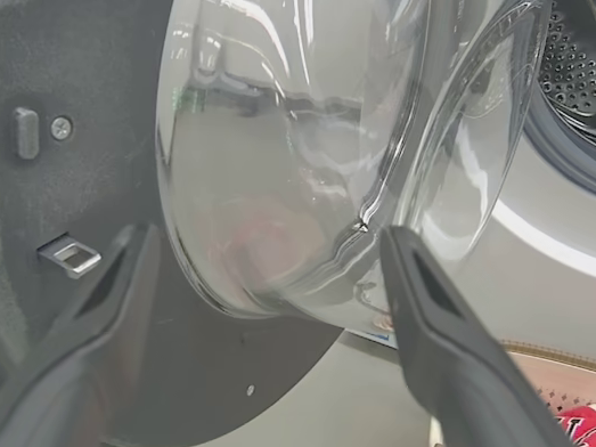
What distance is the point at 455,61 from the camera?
0.269 meters

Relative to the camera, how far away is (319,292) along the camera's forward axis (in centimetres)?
26.3

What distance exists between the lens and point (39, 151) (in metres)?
0.158

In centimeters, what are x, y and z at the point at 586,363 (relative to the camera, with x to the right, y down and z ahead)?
(28.3, 13.6, 57.3)

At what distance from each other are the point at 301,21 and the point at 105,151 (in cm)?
8.5

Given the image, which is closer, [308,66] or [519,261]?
[308,66]

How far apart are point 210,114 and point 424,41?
0.354ft

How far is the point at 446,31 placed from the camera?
0.837 ft

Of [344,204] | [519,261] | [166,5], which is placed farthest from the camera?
[519,261]

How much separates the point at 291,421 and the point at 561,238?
0.360 meters

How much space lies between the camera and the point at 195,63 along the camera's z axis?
19.3 cm

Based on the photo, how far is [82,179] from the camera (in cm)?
17.4

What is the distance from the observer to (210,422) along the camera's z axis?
12.32 inches

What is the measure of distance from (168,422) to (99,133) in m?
0.157

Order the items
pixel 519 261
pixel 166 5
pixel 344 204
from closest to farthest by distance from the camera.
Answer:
1. pixel 166 5
2. pixel 344 204
3. pixel 519 261

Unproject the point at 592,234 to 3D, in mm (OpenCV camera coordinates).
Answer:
(287, 10, 556)

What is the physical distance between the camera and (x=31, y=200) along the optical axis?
0.161 meters

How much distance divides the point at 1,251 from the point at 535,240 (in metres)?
0.522

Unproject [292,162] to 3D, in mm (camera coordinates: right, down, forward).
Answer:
(-2, -24, 226)

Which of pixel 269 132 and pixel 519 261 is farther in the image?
pixel 519 261

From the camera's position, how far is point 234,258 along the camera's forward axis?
251 mm

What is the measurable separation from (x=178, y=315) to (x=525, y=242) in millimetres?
424

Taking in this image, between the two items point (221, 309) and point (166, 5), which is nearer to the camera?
point (166, 5)
